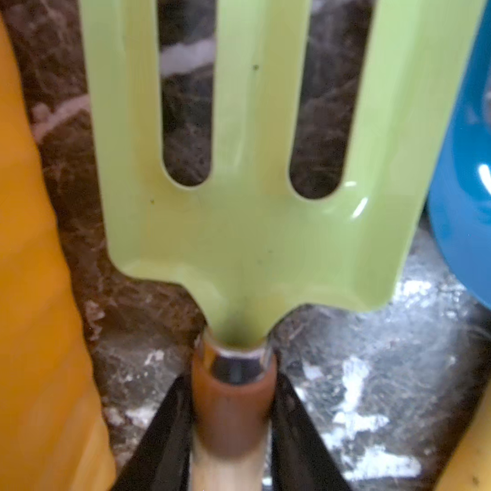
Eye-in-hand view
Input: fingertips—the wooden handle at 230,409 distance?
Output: 0.021 metres
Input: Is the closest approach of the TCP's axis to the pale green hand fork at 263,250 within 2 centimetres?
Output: no
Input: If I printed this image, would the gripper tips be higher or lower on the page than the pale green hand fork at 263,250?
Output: lower
